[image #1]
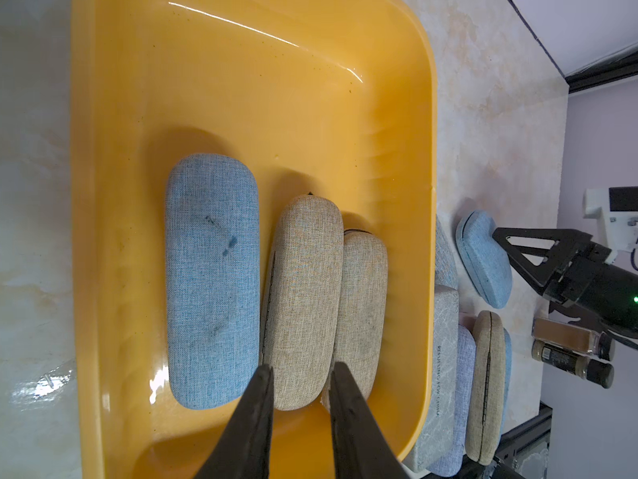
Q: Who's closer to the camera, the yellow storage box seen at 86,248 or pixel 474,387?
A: The yellow storage box seen at 86,248
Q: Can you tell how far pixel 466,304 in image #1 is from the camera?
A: Around 42.6 centimetres
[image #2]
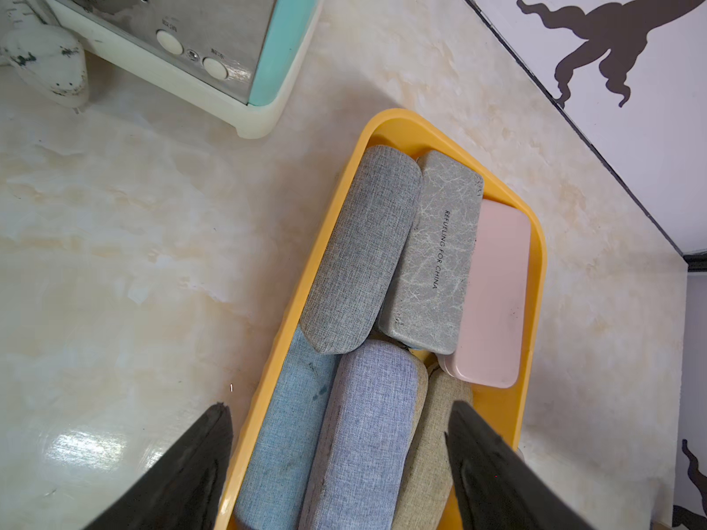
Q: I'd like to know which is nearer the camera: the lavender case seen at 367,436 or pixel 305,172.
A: The lavender case seen at 367,436
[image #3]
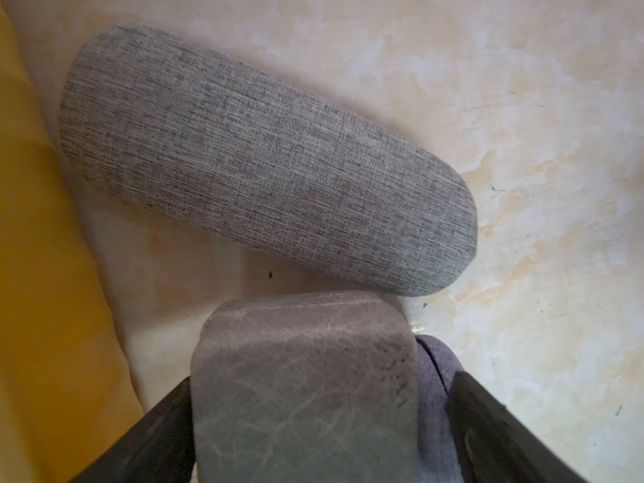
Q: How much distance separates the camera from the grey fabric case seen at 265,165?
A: Around 9.3 centimetres
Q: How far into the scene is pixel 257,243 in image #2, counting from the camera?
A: Around 24.8 centimetres
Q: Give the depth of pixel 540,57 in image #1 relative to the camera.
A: Around 56.3 centimetres
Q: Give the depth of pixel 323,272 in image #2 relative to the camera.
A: Around 20.8 centimetres
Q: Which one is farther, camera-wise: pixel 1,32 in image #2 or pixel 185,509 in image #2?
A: Pixel 1,32 in image #2
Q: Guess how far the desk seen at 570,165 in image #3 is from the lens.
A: Around 15.0 centimetres
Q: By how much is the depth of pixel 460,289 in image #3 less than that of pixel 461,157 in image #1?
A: 24.9 centimetres
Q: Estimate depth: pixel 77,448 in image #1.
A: Around 15.7 centimetres
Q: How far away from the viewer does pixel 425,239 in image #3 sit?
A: Around 10.5 centimetres
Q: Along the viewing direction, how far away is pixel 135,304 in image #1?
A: Around 16.6 centimetres
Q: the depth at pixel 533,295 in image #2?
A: Around 32.1 centimetres
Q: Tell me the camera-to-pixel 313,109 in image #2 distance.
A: Around 28.0 centimetres
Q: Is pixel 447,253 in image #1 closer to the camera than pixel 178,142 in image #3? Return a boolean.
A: False
